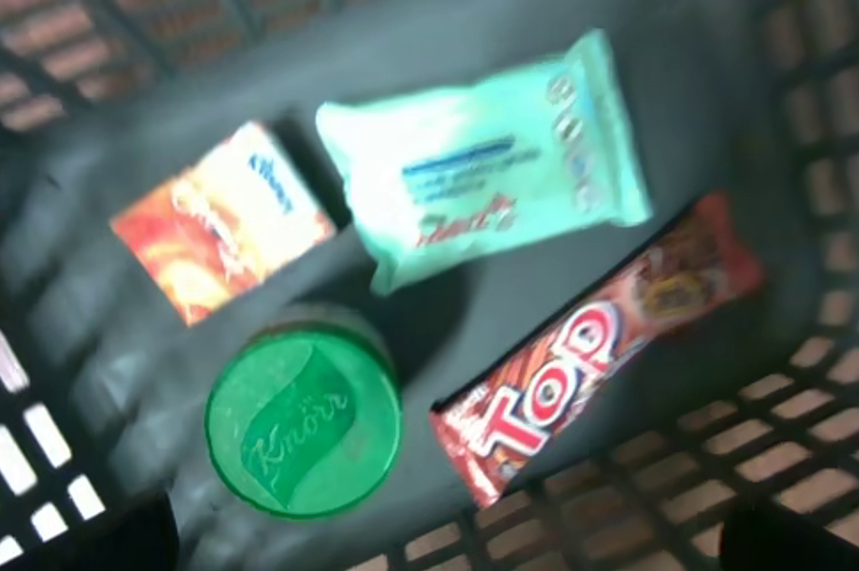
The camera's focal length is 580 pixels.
If the arms must not cross, with one working from the image's left and the other from its right, which object goes to the left arm, the green packet at pixel (488, 165) or the red snack pack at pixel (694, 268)?
Answer: The green packet.
To blur out the red snack pack for privacy, which half of the image should I blur, left or right?
Answer: Right.
If the gripper slid straight sideways into the green lid, which side of the green lid, as the camera sees it, would not take the hit, right or left?
Answer: Left.
From the camera's view, the space between the green packet at pixel (488, 165) and the green lid lies on which side of the green packet at pixel (488, 165), left or right?
Answer: Left.
